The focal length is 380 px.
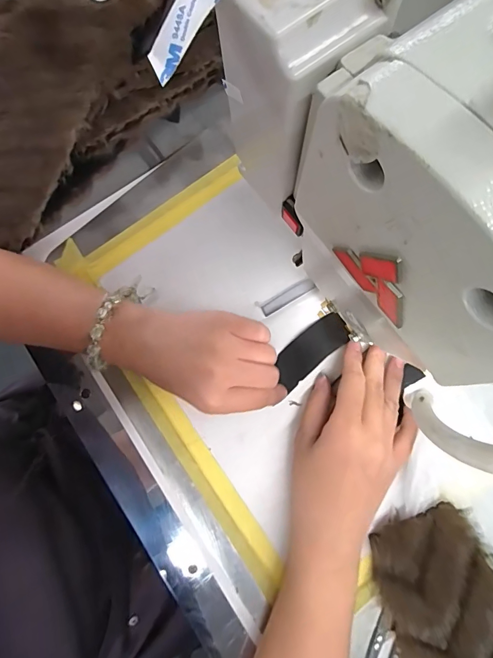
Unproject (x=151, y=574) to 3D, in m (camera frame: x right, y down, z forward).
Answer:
(-0.096, 0.242, 0.450)

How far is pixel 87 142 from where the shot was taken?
0.351 metres

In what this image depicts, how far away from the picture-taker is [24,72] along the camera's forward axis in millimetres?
301

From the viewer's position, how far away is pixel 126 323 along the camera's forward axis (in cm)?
29.8

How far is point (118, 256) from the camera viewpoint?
35.3 cm

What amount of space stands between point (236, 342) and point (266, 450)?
0.330 ft

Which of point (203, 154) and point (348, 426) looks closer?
point (348, 426)

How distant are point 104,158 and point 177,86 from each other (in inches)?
4.16

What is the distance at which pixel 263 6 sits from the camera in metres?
0.100

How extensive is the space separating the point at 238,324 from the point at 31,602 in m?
0.216

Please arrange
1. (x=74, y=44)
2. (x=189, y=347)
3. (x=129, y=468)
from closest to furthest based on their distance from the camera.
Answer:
(x=189, y=347), (x=74, y=44), (x=129, y=468)

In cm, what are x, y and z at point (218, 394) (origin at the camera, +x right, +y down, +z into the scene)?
(-1.8, 3.8, 26.9)

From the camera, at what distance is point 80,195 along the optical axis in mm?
373

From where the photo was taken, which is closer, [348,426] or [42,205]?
[348,426]

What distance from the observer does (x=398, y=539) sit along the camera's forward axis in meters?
0.310

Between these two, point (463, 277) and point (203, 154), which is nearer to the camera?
point (463, 277)

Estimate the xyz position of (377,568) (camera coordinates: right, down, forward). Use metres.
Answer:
(0.099, 0.172, 0.318)

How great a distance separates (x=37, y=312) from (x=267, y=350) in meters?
0.178

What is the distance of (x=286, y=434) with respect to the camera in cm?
33.0

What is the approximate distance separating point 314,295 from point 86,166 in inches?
10.42

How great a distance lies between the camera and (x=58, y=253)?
0.356 meters

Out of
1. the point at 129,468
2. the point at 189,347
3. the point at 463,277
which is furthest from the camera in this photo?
the point at 129,468

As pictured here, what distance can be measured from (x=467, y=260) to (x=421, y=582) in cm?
29.5
